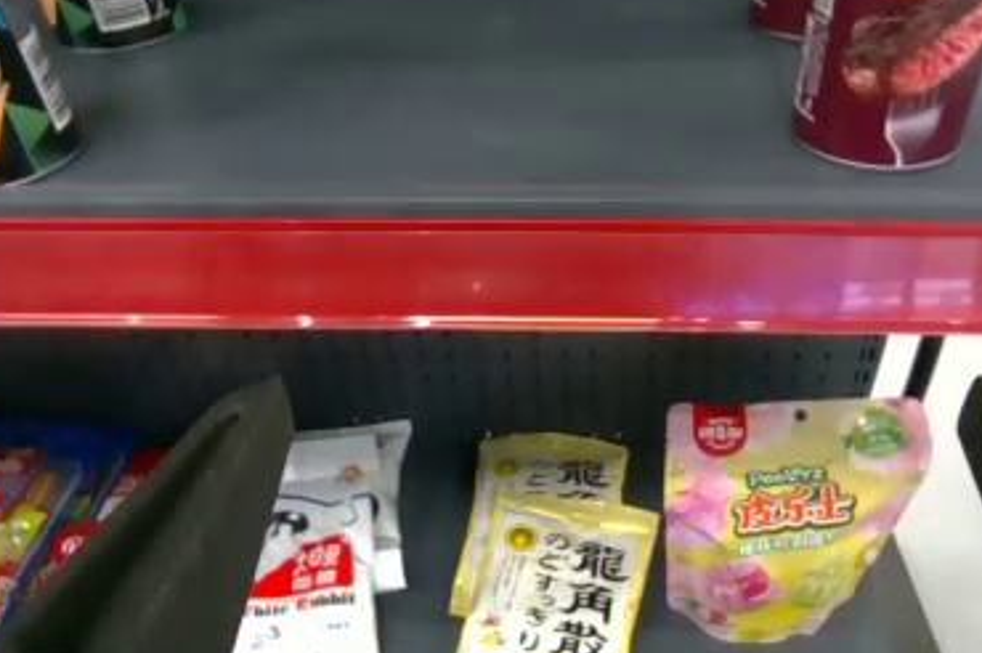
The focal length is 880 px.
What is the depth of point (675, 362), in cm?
76.4
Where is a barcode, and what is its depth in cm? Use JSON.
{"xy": [35, 57], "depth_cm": 32.6}
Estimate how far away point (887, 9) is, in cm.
28.9
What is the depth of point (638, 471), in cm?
78.6
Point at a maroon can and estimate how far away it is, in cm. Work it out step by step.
Pixel: (903, 11)
Endpoints: (805, 40), (980, 71)
Span in the image = sqrt((980 - 805)^2 + (71 - 40)^2) = 178 px
Real span: about 6.1 cm
Depth = focal length * real span / span in the image = 880 * 6.1 / 178 = 30.2 cm
